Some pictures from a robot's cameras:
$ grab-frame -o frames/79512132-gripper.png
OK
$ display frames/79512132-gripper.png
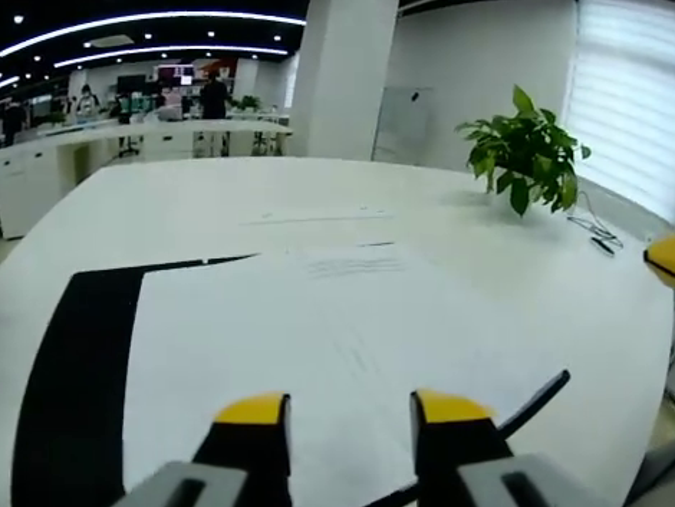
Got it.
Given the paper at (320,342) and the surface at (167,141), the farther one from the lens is the surface at (167,141).
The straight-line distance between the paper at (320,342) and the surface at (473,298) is 19.4 cm.
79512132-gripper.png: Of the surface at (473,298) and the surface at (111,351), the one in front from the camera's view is the surface at (111,351).
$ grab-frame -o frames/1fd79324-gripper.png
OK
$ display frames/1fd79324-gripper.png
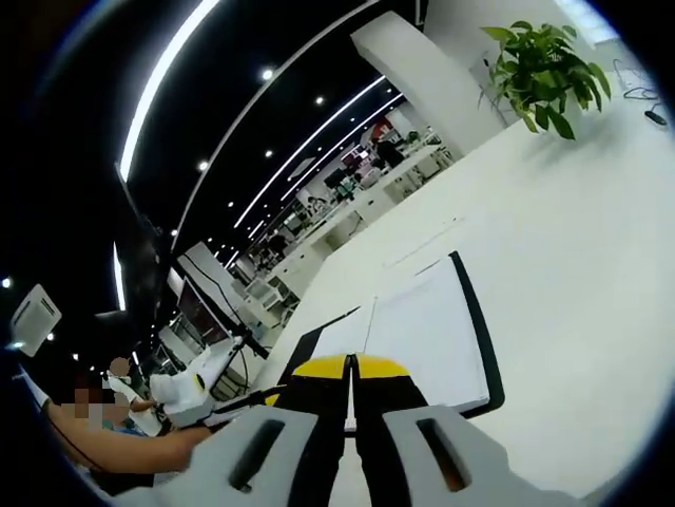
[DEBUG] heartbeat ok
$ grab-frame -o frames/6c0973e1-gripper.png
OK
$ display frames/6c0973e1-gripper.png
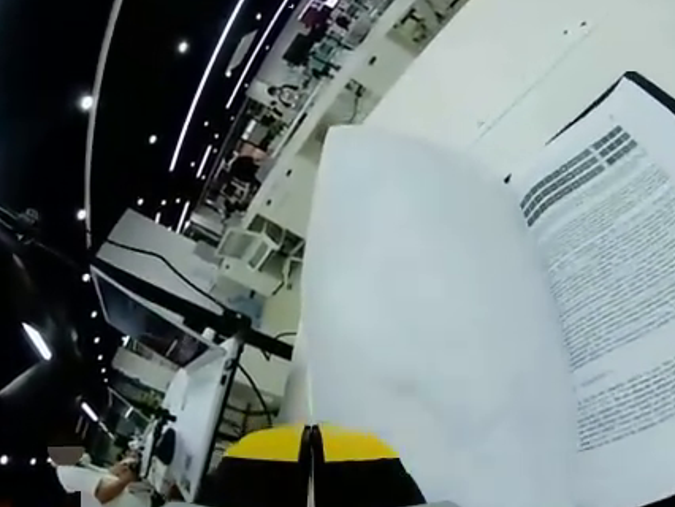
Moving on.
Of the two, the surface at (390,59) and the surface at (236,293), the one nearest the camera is the surface at (390,59).
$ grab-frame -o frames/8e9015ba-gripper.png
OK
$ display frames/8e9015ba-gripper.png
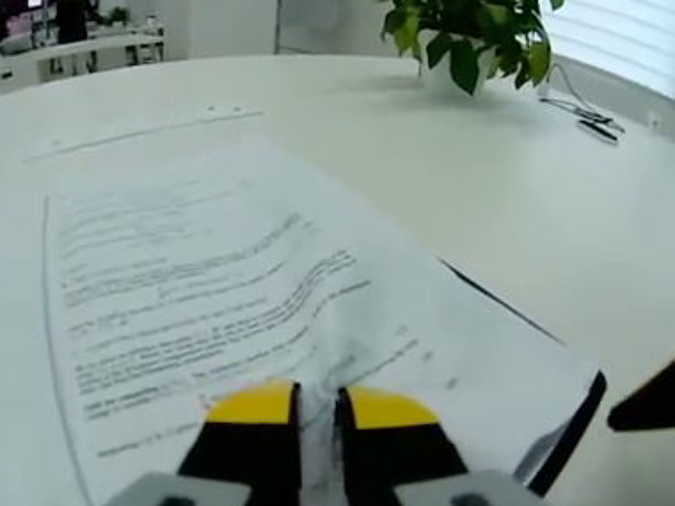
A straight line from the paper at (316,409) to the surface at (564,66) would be 235.4 cm long.
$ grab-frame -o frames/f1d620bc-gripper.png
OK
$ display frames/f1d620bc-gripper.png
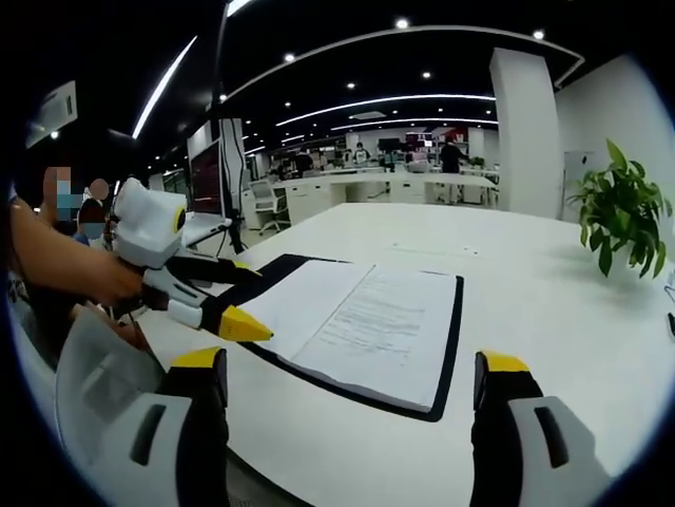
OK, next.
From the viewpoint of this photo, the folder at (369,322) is 32.7 cm away.
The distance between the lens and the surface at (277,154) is 532.9 cm.
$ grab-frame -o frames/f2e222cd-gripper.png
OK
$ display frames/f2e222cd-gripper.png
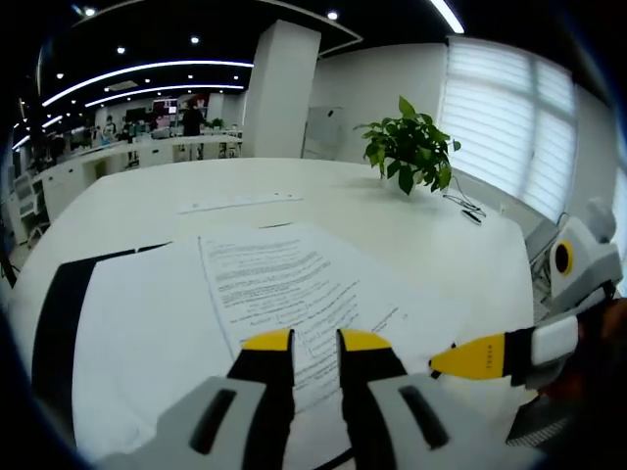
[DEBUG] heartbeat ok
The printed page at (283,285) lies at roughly 21.5 cm from the camera.
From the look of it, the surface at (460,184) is 177.9 cm from the camera.
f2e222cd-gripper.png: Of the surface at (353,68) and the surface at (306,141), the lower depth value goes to the surface at (353,68).
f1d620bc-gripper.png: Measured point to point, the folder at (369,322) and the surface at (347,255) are 28.0 cm apart.
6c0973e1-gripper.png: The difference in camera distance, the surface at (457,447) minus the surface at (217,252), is -317.2 cm.
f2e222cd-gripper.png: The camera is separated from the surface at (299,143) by 282.7 cm.
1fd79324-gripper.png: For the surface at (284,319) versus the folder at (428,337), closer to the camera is the folder at (428,337).
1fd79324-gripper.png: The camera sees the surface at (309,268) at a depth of 290.2 cm.
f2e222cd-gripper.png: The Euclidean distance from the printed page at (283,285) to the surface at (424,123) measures 79.3 cm.
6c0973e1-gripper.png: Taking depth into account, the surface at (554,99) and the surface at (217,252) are 344.1 cm apart.
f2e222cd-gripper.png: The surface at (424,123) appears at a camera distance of 64.0 cm.
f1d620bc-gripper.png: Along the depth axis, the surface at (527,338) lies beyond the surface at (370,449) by 8.1 cm.
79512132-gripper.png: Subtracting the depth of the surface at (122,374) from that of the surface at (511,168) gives 51.8 cm.
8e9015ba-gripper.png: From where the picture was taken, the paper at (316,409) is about 11.7 cm away.
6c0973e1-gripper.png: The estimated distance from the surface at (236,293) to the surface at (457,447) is 425.4 cm.
